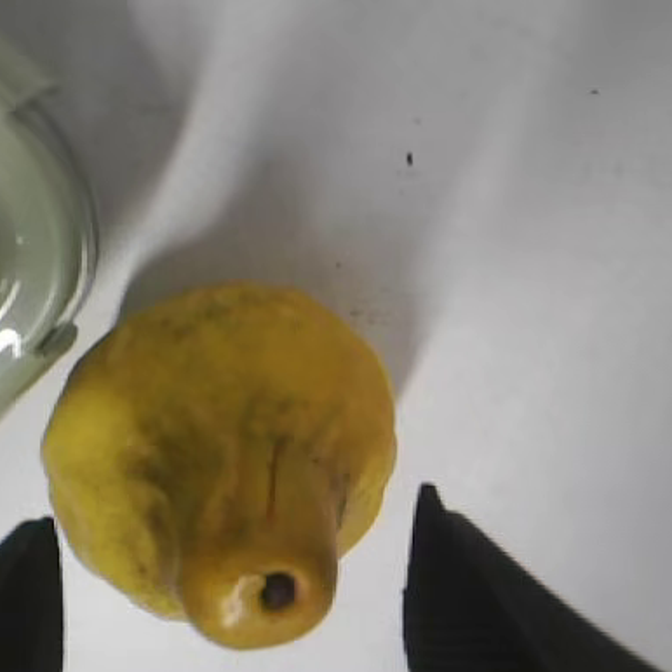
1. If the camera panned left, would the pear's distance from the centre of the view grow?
No
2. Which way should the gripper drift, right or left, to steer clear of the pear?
Right
